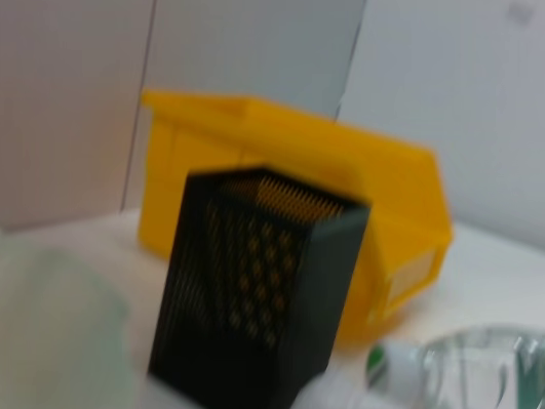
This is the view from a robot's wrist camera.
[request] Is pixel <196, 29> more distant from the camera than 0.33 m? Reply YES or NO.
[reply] YES.
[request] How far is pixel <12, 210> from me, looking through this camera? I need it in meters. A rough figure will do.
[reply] Somewhere near 0.47 m.
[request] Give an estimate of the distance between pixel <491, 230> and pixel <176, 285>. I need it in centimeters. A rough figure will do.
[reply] I'd say 60 cm.
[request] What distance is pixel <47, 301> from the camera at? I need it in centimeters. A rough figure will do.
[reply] Somewhere near 30 cm.
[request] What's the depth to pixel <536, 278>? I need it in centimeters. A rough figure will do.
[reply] Maybe 65 cm.
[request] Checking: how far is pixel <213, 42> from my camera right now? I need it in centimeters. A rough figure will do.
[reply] 60 cm from the camera.
